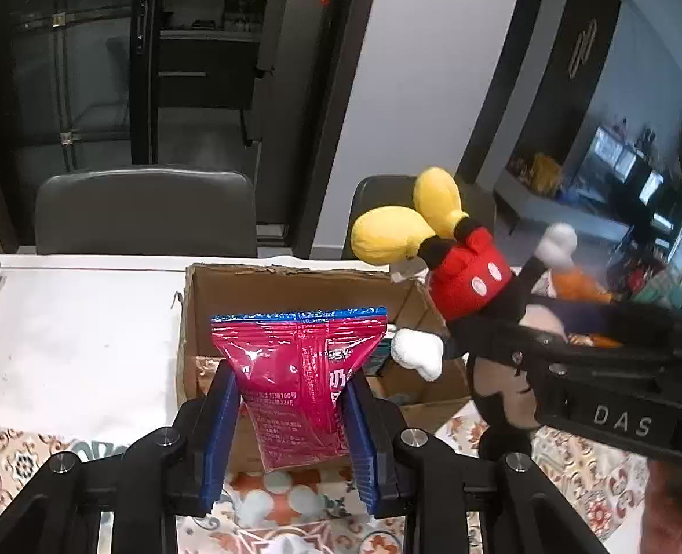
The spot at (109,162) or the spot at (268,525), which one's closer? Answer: The spot at (268,525).
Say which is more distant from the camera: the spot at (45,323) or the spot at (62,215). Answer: The spot at (62,215).
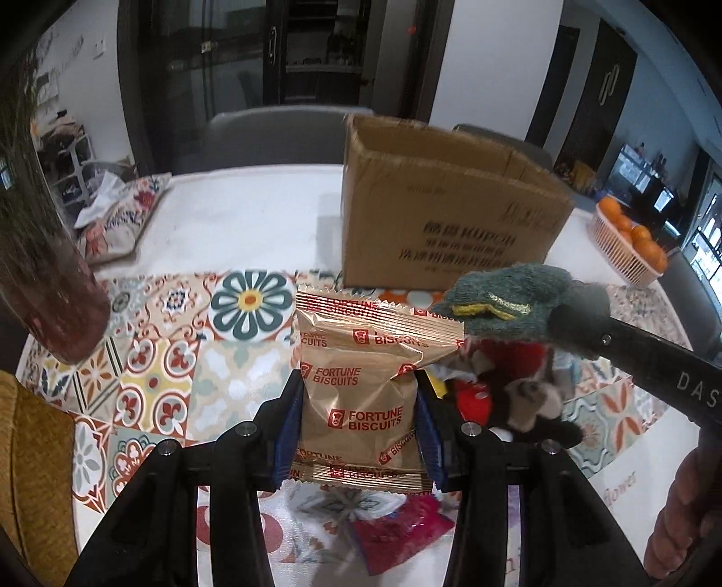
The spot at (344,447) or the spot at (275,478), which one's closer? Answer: The spot at (275,478).
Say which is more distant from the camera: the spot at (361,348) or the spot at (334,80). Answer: The spot at (334,80).
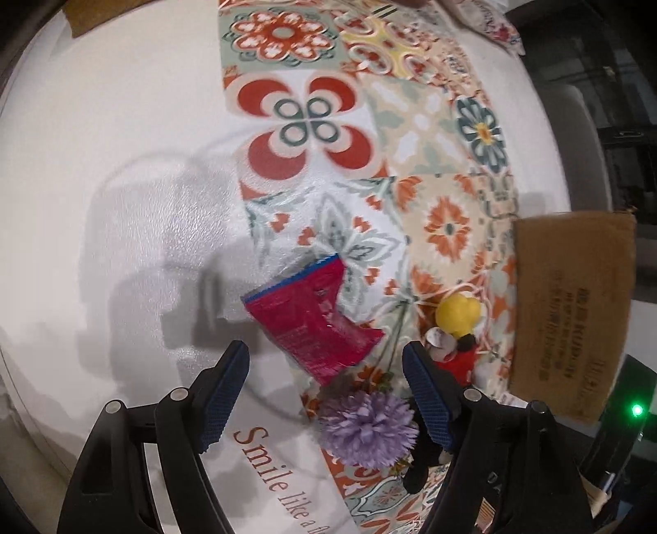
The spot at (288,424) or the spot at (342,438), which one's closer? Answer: The spot at (342,438).
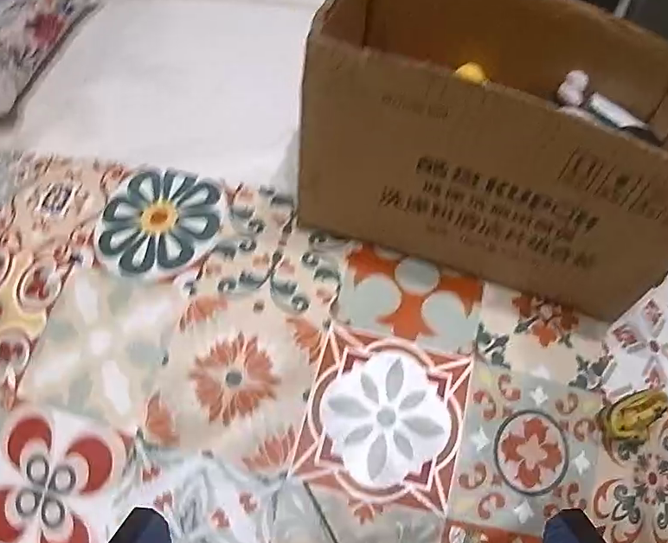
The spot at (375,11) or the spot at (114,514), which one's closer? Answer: The spot at (114,514).
